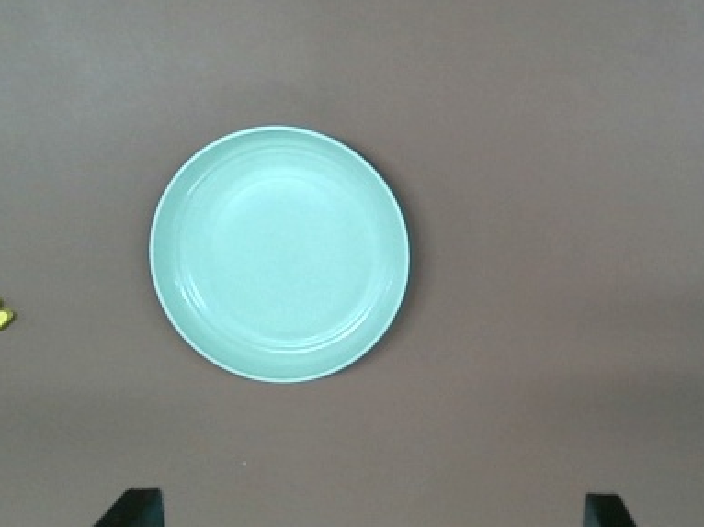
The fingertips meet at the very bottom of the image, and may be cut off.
In the left-right direction, how far is the mint-green plate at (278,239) from the fingers?
Answer: Left by 0.103 m
vertical distance from gripper axis to the mint-green plate (gripper frame)?
Answer: Up by 0.022 m
What advance is still needed to bring the fingertips level with the mint-green plate?
Answer: About 0.405 m
